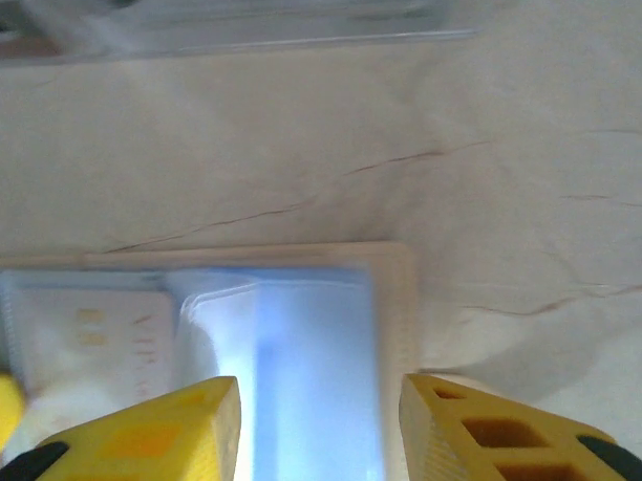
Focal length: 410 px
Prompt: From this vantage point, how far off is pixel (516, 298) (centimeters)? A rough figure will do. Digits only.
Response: 12

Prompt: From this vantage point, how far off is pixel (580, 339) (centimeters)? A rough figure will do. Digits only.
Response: 12

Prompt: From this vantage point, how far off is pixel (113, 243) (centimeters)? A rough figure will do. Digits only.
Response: 13

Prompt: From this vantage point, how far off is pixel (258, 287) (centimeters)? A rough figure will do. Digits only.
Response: 12

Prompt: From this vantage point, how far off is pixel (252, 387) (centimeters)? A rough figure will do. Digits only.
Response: 12

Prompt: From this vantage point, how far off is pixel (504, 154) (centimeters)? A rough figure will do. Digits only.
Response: 11

